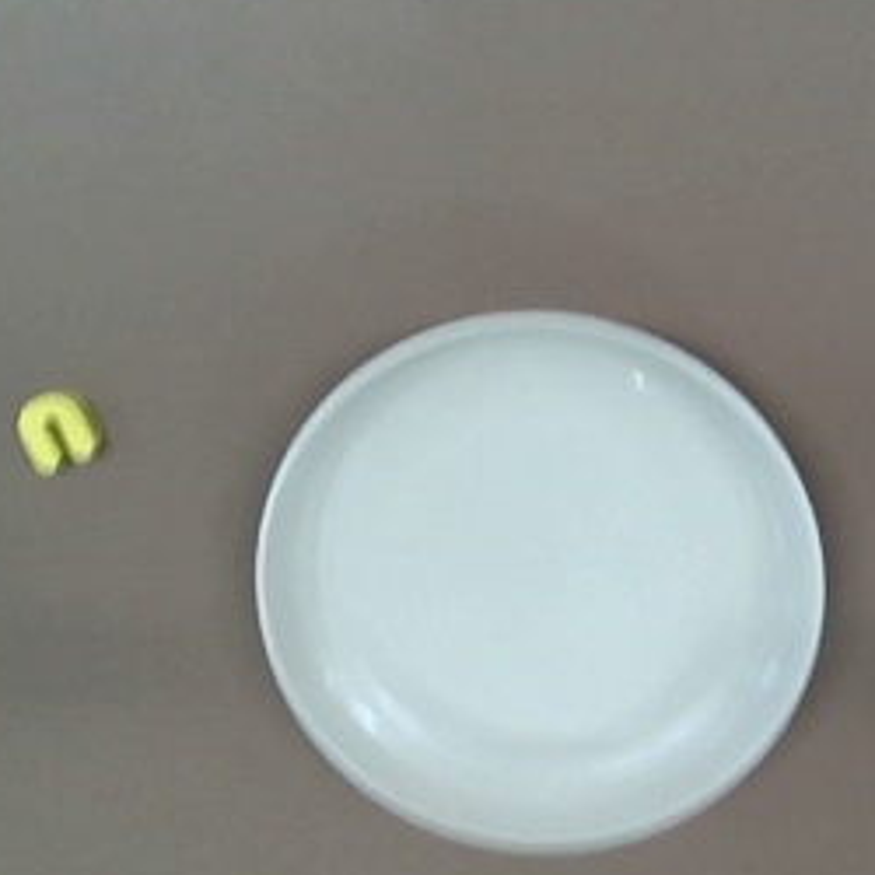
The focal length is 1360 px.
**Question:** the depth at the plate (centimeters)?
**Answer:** 49.1 centimetres

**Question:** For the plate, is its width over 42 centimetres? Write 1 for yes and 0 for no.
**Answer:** 0

